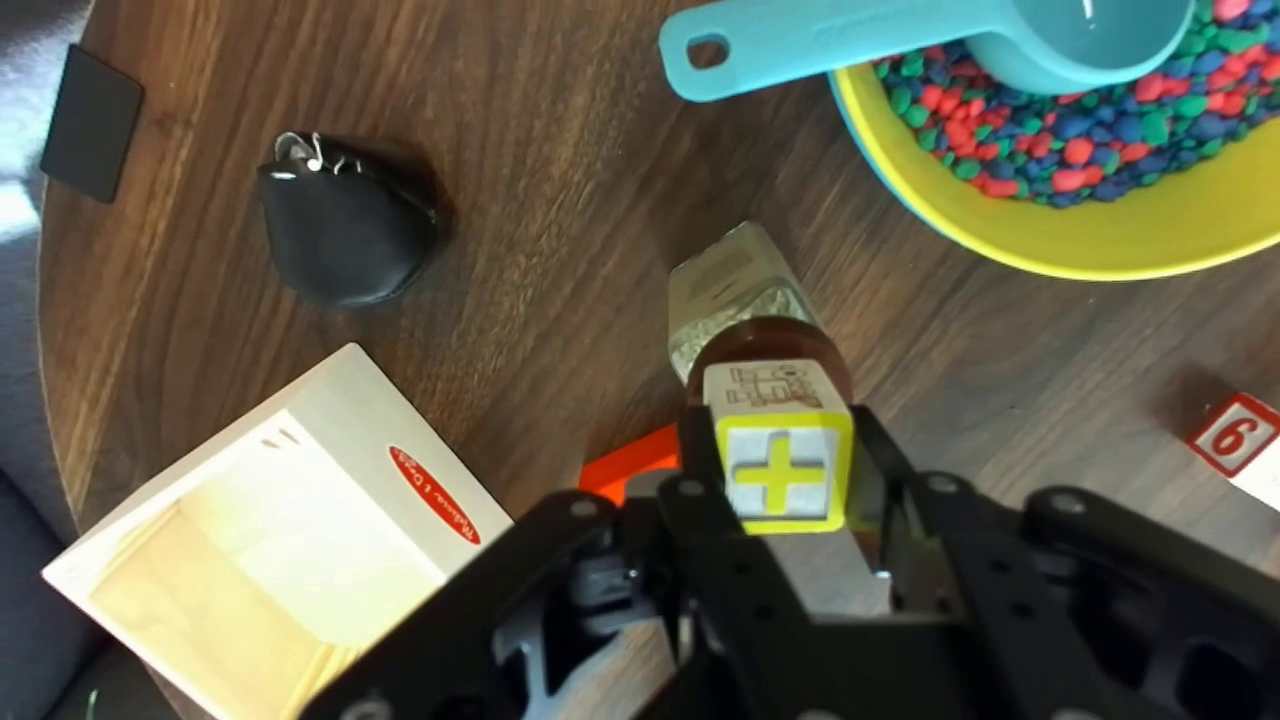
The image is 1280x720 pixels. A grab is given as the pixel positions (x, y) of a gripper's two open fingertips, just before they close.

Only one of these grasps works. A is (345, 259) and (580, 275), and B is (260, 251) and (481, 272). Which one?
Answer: B

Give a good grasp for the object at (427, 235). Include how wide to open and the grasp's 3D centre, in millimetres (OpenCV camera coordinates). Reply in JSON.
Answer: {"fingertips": [[286, 100], [431, 303]], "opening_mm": 81, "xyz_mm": [-99, -55, 258]}

